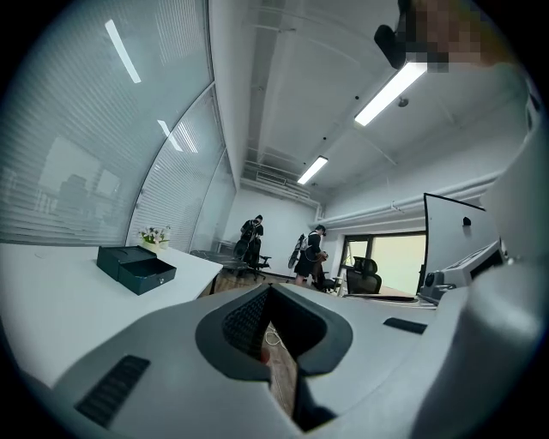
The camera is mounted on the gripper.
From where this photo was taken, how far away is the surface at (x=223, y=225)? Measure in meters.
Roughly 3.63 metres
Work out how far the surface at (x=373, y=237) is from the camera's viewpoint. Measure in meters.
Roughly 2.83 metres
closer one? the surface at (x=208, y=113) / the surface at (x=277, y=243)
The surface at (x=208, y=113)
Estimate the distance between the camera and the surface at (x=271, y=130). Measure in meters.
Roughly 2.73 metres
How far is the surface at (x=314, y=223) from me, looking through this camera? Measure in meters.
Roughly 4.34 metres
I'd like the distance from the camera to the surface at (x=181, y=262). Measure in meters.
Roughly 0.78 metres
